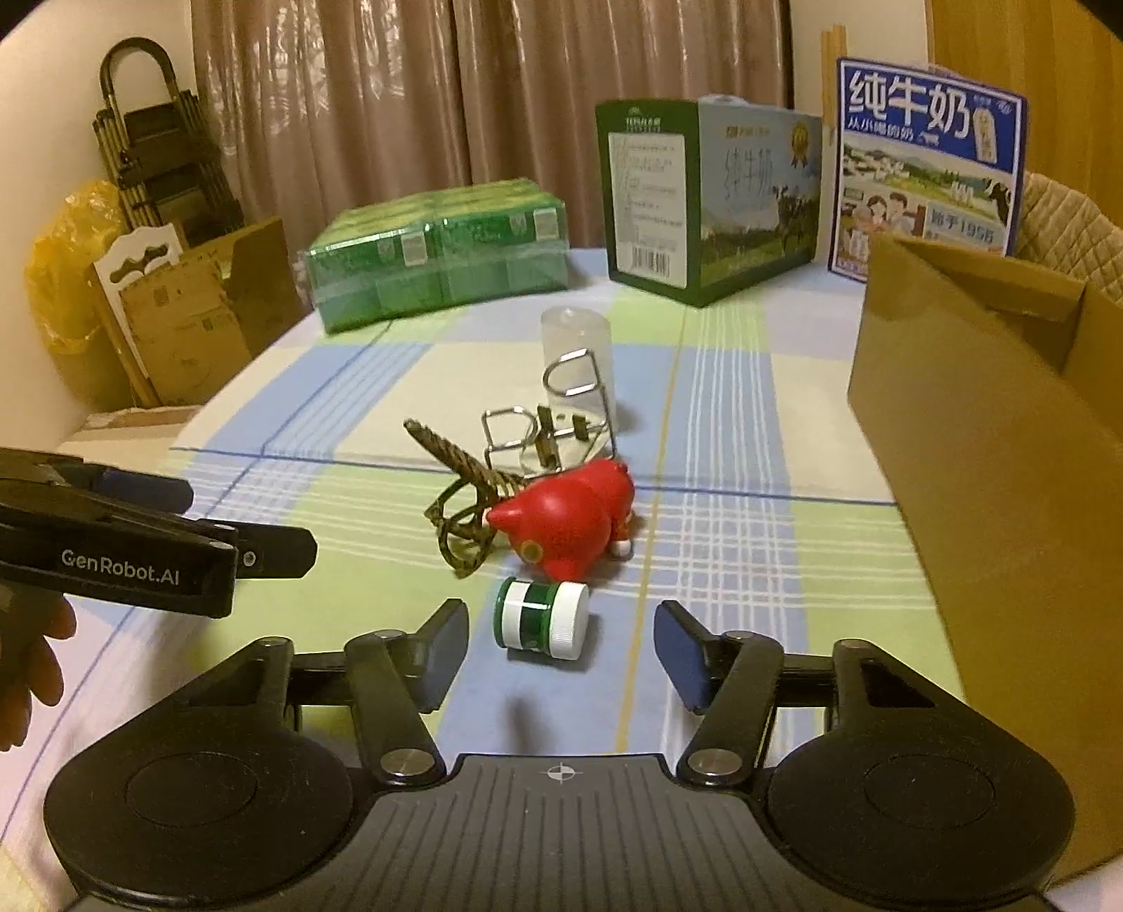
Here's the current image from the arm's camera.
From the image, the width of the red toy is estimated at 1.8 inches.
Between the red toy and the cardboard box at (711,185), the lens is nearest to the red toy.
